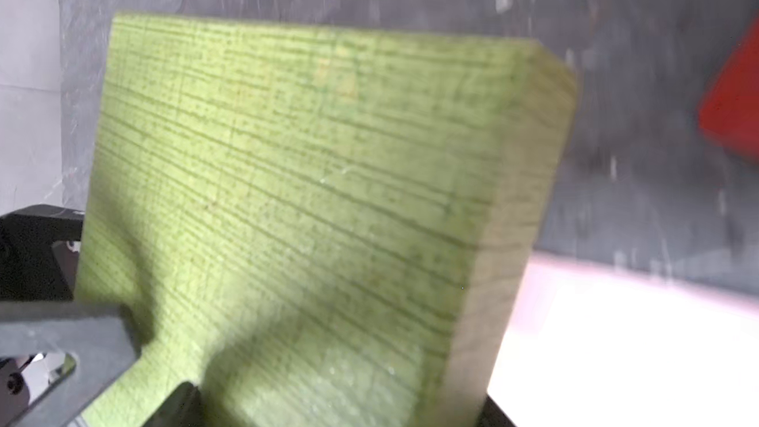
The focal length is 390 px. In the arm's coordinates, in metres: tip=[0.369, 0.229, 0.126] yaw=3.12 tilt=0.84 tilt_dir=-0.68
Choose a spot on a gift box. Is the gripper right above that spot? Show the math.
Gift box: at (310, 192)
Spot straight below the gripper: (326, 400)
Offset right in the picture ≈ 0.010 m (as if seen from straight overhead; perspective puts the point's pixel left of the landing spot)
Offset up in the picture ≈ 0.048 m
Picture right, in the arm's axes = (cos(yaw), sin(yaw)) = (cos(3.12), sin(3.12)) = (-1.000, 0.022)
Picture up, in the arm's axes = (-sin(yaw), cos(yaw)) = (-0.022, -1.000)
Move = offset right · picture right + offset up · picture up = 0.010 · (-1.000, 0.022) + 0.048 · (-0.022, -1.000) = (-0.011, -0.048) m
New position = tip + move = (0.369, 0.229) + (-0.011, -0.048) = (0.358, 0.181) m
Distance to move = √((-0.011)² + (-0.048)²) = 0.049 m
Lined up (within 0.02 m)? 0.049 ≥ 0.02, so no
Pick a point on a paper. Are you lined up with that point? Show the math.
Paper: at (698, 372)
Spot straight below the gripper: (326, 400)
Offset right in the picture ≈ 0.071 m
Offset up in the picture ≈ -0.011 m (as if seen from straight overhead; perspective puts the point's pixel above the landing spot)
Picture right, in the arm's axes = (cos(yaw), sin(yaw)) = (cos(3.12), sin(3.12)) = (-1.000, 0.022)
Picture up, in the arm's axes = (-sin(yaw), cos(yaw)) = (-0.022, -1.000)
Move = offset right · picture right + offset up · picture up = 0.071 · (-1.000, 0.022) + (-0.011) · (-0.022, -1.000) = (-0.071, 0.013) m
New position = tip + move = (0.369, 0.229) + (-0.071, 0.013) = (0.298, 0.242) m
Distance to move = √((-0.071)² + 0.013²) = 0.072 m
Lined up (within 0.02 m)? 0.072 ≥ 0.02, so no
